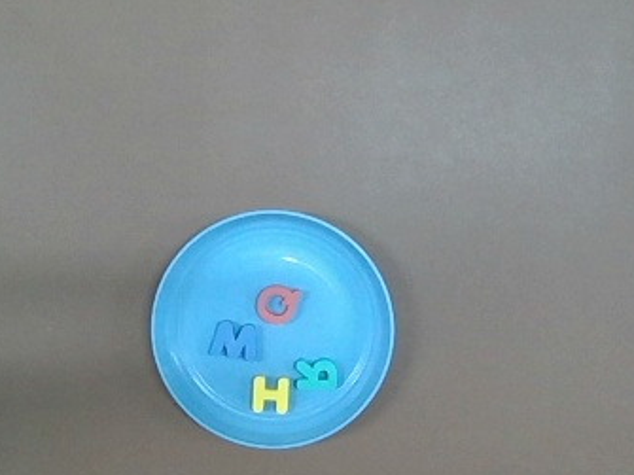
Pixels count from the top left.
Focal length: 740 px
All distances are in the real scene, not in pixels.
(1) what is distance between the point at column 464, row 63 and the point at column 489, row 114
A rough figure will do. Tell me briefly.
Solution: About 5 centimeters.
(2) Determine whether the point at column 464, row 63 is located at a distance greater than 30 centimeters from the camera. Yes or no?
Solution: Yes
(3) For this image, determine the depth of the point at column 532, row 341. A rough figure will do. Tell me briefly.
Solution: Around 61 centimeters.
(4) What's the distance from my viewpoint to the point at column 595, row 334? A rough figure will do. Tell me briefly.
Solution: Approximately 61 centimeters.
(5) What depth does the camera see the point at column 10, row 110 at? A rough figure will do. Tell me briefly.
Solution: About 61 centimeters from the camera.
(6) What is the distance between the camera and the point at column 209, row 288? A rough figure will do. Tell me briefly.
Solution: Its depth is about 61 centimeters.
(7) Quick one: depth of the point at column 489, row 114? A rough figure will do. Tell me briefly.
Solution: Close to 60 centimeters.
